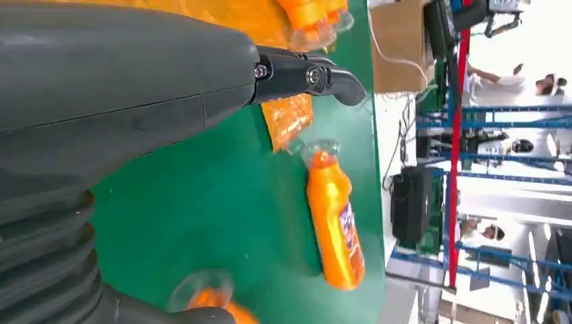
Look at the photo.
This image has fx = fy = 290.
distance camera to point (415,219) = 101.1 cm
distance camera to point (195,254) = 31.9 cm
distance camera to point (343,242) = 50.1 cm
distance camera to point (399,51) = 70.2 cm
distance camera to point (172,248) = 29.4 cm
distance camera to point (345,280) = 52.5 cm
